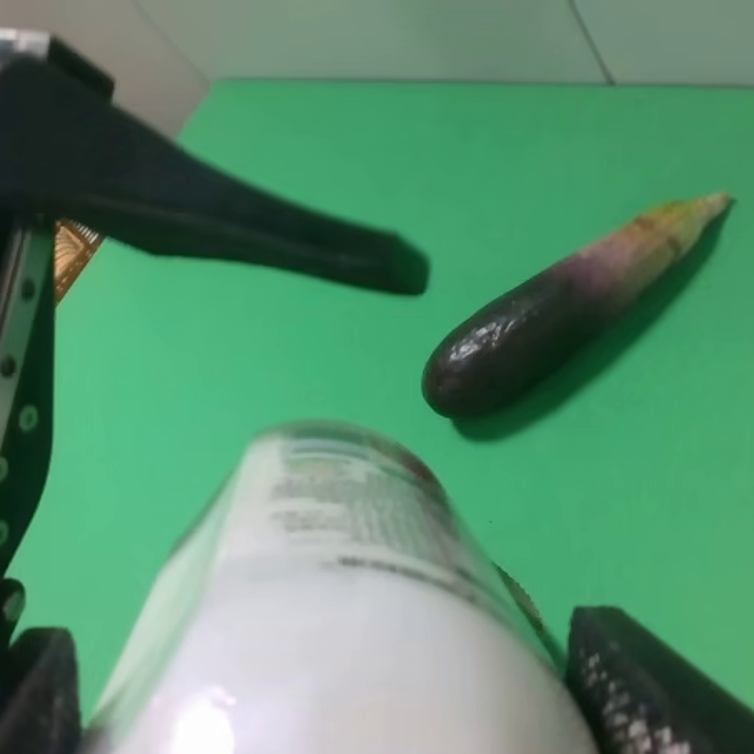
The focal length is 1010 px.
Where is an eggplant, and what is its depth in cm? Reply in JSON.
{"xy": [531, 328], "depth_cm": 48.8}
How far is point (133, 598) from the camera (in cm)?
60.4
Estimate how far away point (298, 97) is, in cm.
79.3
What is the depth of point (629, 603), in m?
0.436
